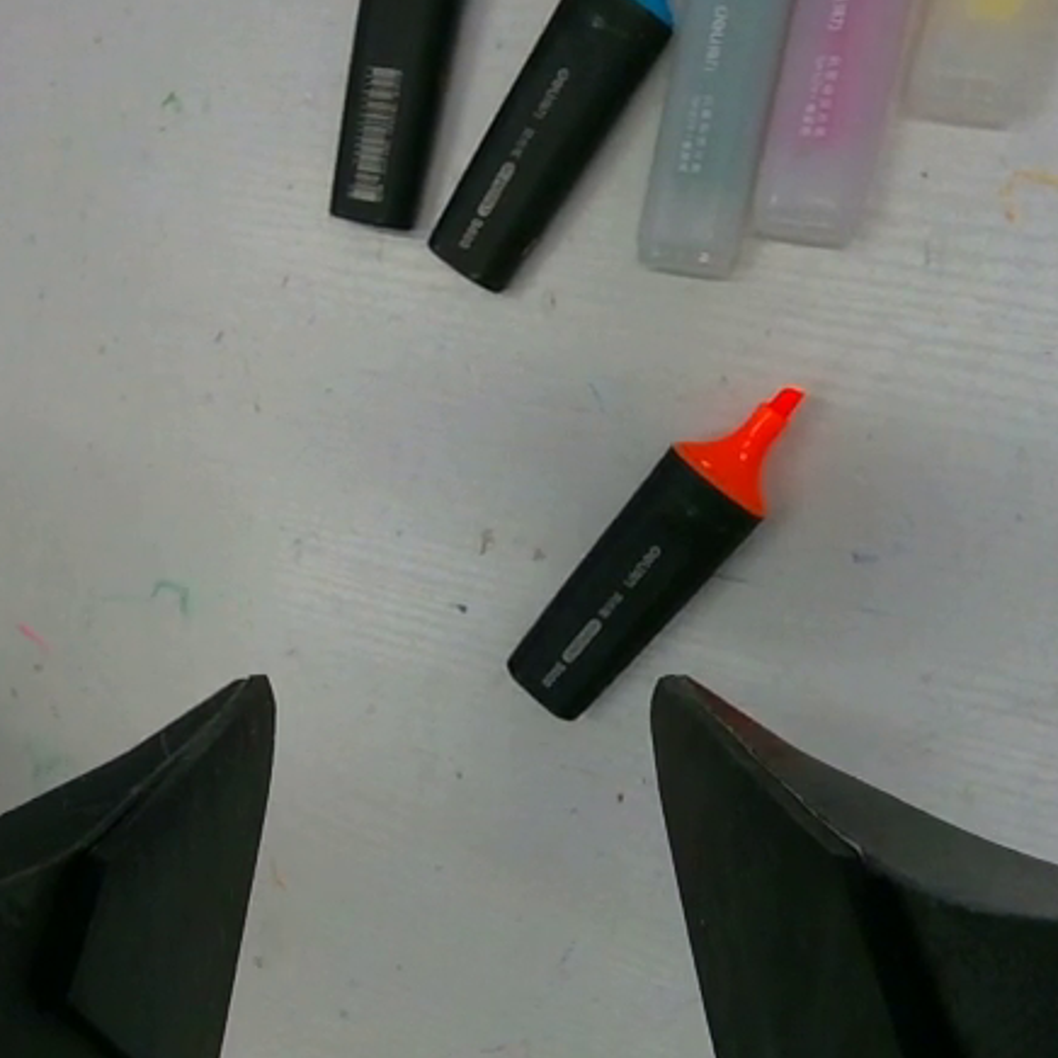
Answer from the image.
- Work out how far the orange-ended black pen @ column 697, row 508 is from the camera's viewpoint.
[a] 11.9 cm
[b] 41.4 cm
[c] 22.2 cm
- c
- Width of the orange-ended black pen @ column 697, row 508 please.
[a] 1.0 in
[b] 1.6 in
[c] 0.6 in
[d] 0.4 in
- a
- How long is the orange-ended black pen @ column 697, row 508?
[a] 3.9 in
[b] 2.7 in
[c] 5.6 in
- a
